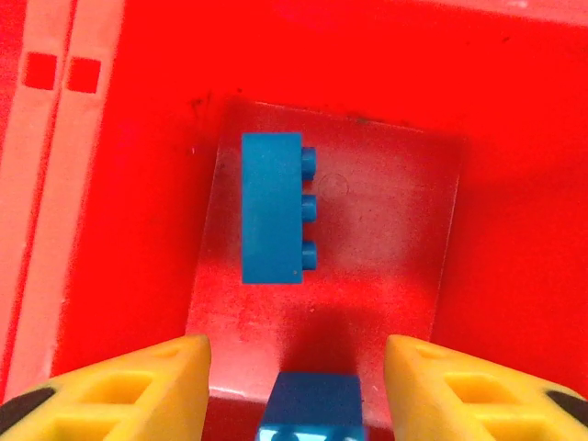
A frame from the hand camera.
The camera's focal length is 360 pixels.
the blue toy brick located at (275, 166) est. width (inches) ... 0.9
